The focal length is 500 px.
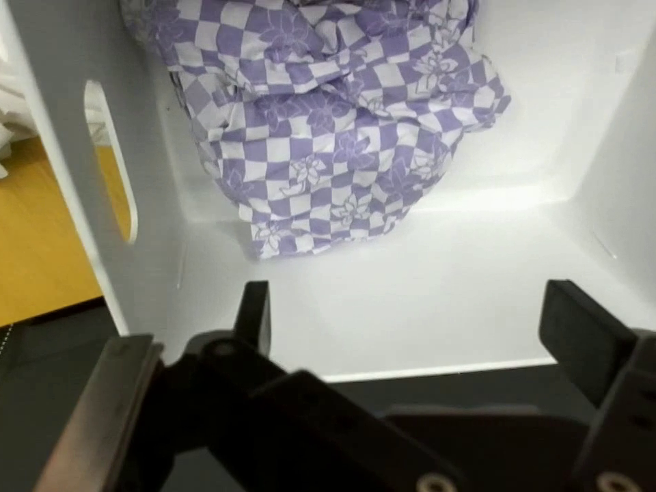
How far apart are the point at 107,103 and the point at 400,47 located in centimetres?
16.2

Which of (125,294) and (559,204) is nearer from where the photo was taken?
(125,294)

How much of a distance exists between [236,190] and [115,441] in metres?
0.268

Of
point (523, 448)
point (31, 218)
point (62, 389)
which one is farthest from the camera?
point (62, 389)

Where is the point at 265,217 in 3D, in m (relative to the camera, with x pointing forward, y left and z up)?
(0.357, 0.045, 0.020)

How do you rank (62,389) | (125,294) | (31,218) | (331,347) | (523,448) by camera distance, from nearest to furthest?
(523,448) → (125,294) → (331,347) → (31,218) → (62,389)

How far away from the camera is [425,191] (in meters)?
0.363

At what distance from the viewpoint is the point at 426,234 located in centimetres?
42.9

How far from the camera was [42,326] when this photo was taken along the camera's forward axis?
1.750 feet

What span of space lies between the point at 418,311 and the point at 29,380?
1.342 feet

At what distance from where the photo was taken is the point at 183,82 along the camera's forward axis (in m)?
0.300

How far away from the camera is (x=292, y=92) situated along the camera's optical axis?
0.292 metres

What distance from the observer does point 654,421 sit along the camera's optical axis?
0.082 meters

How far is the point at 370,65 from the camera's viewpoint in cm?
28.2

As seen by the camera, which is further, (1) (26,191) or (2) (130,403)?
(1) (26,191)

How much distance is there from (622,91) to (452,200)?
0.147m

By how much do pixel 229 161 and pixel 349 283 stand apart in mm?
136

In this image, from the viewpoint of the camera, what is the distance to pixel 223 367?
0.342 feet

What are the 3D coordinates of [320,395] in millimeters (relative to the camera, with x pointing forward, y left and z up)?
(90, 1, -27)

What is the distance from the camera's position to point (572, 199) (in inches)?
17.44

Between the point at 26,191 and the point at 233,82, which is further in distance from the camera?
the point at 26,191

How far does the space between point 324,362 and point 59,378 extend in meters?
0.324

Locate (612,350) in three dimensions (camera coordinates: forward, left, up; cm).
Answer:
(12.3, -6.9, -2.5)
